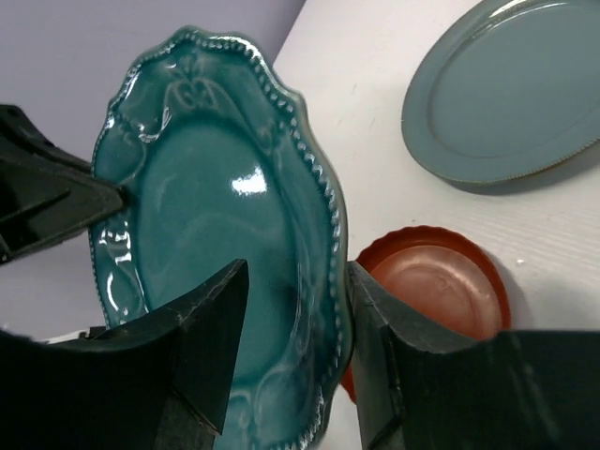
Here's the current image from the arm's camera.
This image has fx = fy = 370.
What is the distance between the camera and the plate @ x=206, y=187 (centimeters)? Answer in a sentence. It's roughly 18.6 cm from the lens.
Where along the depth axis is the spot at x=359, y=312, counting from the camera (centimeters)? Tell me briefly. About 10.6 cm.
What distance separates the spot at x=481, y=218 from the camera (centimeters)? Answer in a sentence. That's 31.9 cm.
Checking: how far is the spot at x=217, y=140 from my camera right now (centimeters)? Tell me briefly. Estimated at 17.6 cm.
